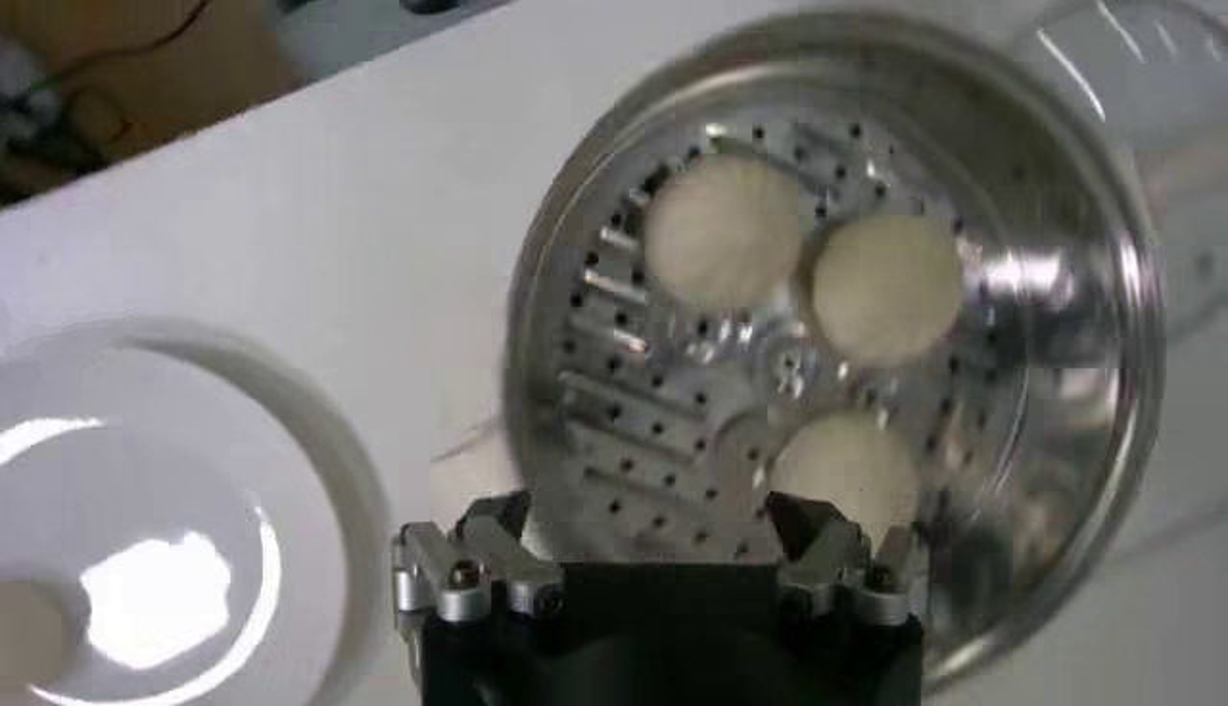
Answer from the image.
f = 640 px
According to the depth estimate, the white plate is 44.3 centimeters from the camera.
